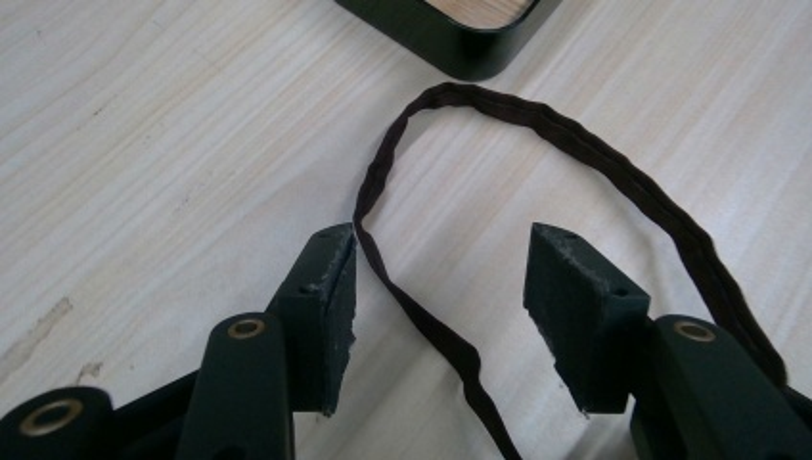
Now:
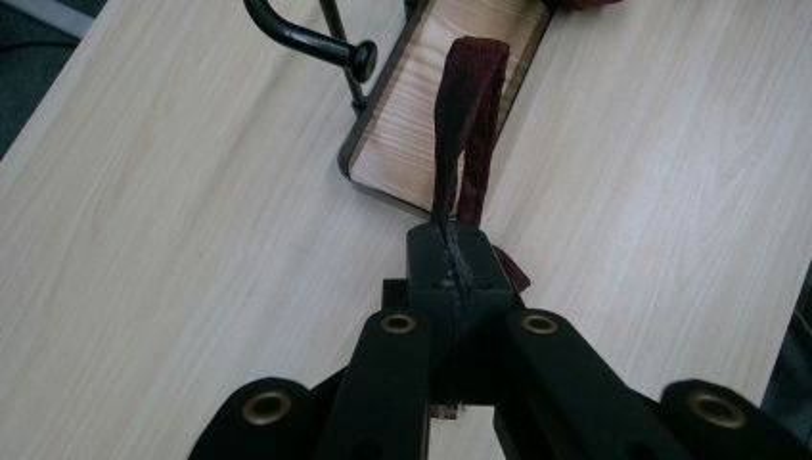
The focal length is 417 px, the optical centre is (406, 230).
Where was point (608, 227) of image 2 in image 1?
[741, 144]
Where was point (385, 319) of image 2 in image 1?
on the gripper
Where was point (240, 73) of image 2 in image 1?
out of view
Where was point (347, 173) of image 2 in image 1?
out of view
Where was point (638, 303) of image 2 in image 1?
[784, 281]
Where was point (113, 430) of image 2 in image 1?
out of view
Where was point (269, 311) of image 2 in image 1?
[120, 145]
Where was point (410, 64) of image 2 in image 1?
out of view
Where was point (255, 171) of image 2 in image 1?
out of view
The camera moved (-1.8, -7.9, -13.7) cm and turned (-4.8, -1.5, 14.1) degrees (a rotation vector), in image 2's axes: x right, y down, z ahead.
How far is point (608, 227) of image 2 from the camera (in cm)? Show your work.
In image 1: (741, 144)
Lens distortion: small
Without the rotation = (741, 144) rotated by (4.8, 1.5, -14.1) degrees = (732, 20)
Parallax in y = 20 - 227 = -207 px
Pixels from centre = 20 - 230 = -210 px
Depth = (focal length * move down - pixels from centre * move ahead) / parallax = (417 * (-7.9) - (-210) * (-13.7)) / (-207) = (-3294.3 - 2877) / (-207) = -6171.3 / (-207) = 29.8 cm
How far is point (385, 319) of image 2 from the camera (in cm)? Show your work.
In image 1: it moves with the camera, so can't triangulate
Estimated depth ≈ 7.4 cm
